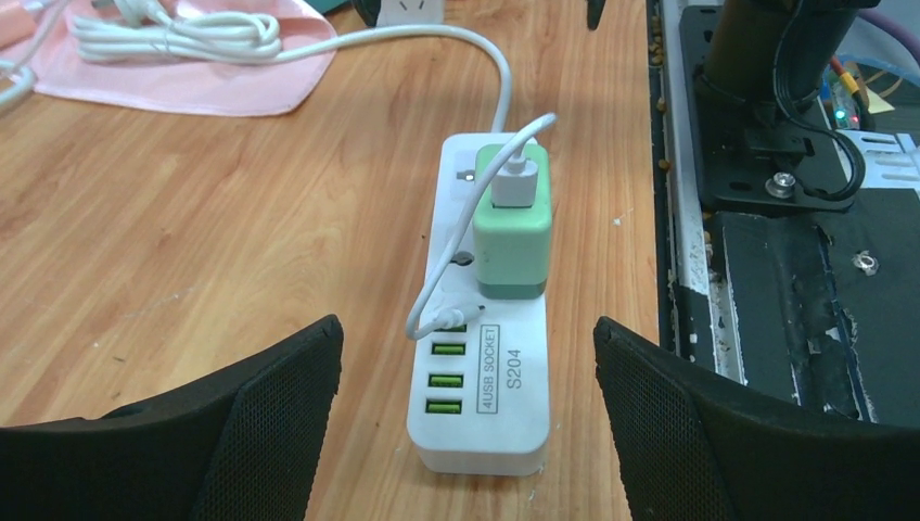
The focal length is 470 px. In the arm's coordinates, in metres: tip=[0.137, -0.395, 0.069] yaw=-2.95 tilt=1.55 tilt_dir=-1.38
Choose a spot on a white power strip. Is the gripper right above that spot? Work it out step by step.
White power strip: pixel (477, 422)
Spot straight below the gripper: (473, 359)
Gap right in the picture ≈ 0.002 m
Gap up in the picture ≈ -0.023 m
Picture right, in the arm's axes = (cos(yaw), sin(yaw)) = (cos(-2.95), sin(-2.95)) = (-0.982, -0.190)
Picture up, in the arm's axes = (-sin(yaw), cos(yaw)) = (0.190, -0.982)
Move = gap right × picture right + gap up × picture up = 0.002 × (-0.982, -0.190) + (-0.023) × (0.190, -0.982) = (-0.006, 0.022) m
Goal = tip + move = (0.137, -0.395) + (-0.006, 0.022) = (0.131, -0.373) m
Length of the move = √((-0.006)² + 0.022²) = 0.023 m
Lined up (within 0.02 m)? 0.023 ≥ 0.02, so no
